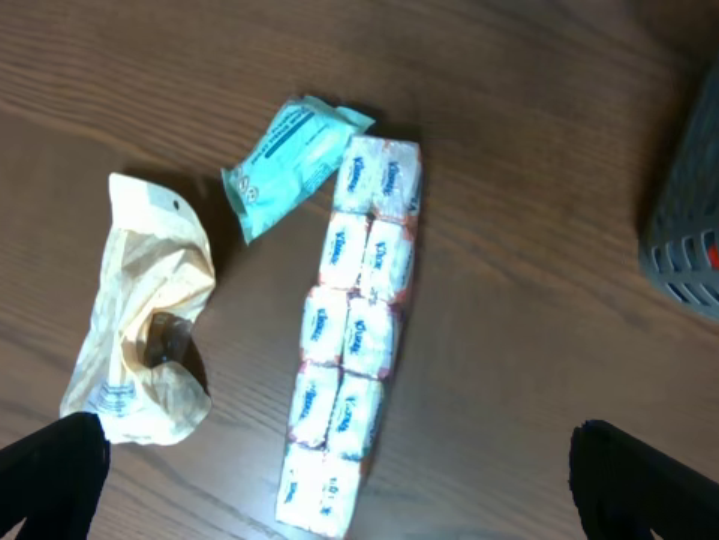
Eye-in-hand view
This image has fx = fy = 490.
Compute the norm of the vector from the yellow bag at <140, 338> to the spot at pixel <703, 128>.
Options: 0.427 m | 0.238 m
0.427 m

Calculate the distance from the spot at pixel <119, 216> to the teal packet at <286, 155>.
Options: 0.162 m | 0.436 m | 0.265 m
0.162 m

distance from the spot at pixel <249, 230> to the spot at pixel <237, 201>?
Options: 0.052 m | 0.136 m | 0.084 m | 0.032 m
0.032 m

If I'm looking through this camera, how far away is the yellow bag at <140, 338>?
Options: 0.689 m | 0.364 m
0.364 m

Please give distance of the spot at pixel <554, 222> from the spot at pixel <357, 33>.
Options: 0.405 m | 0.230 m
0.230 m

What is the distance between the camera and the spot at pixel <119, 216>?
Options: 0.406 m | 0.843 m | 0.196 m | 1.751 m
0.406 m

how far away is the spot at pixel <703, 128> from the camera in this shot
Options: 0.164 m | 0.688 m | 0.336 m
0.336 m

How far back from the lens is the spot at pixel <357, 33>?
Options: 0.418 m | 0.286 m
0.418 m

